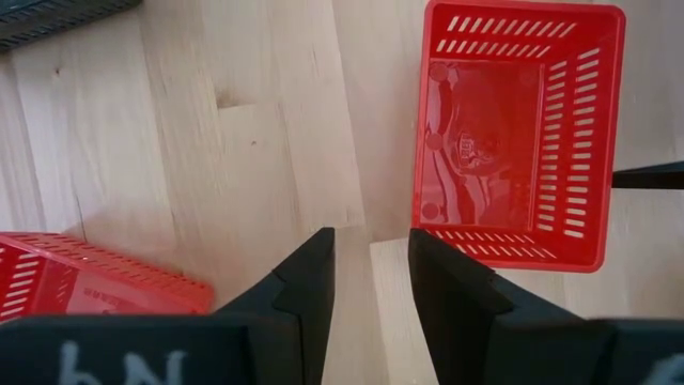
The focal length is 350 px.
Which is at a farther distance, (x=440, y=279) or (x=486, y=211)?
(x=486, y=211)

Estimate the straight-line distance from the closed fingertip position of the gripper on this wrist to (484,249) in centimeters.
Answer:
14.3

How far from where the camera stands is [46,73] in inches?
9.85

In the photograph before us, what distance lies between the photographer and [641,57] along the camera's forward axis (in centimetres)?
25.6

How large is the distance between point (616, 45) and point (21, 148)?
1.298ft

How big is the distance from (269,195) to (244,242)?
0.132 ft

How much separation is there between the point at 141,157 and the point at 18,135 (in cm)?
9.1

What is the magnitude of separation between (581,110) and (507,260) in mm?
109

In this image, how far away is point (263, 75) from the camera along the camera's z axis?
25.4cm

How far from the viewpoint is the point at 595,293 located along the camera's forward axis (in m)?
0.27

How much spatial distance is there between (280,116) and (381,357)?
198mm

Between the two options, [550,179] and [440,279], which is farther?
[550,179]

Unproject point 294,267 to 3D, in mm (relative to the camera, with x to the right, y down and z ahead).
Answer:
(-11, 17, 80)

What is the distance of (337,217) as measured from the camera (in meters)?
0.26

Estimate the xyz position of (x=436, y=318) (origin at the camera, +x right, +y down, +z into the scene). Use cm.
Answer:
(2.3, 3.1, 8.6)

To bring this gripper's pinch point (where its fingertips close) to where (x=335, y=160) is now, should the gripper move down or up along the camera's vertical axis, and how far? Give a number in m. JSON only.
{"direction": "up", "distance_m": 0.043}

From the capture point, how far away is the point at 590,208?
0.698 ft

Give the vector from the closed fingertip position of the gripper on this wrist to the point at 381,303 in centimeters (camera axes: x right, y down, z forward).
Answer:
(1.9, 6.5, 15.5)

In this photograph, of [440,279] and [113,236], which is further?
[113,236]

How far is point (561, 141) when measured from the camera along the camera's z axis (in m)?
0.24

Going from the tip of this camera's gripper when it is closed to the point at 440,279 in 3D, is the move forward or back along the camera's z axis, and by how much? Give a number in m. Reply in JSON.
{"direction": "back", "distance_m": 0.027}

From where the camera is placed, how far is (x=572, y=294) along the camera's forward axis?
266 millimetres

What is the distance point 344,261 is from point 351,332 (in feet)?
0.18

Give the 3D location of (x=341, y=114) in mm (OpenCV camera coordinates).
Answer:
(0, -58, 256)

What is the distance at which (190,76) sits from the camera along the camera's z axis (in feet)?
0.83
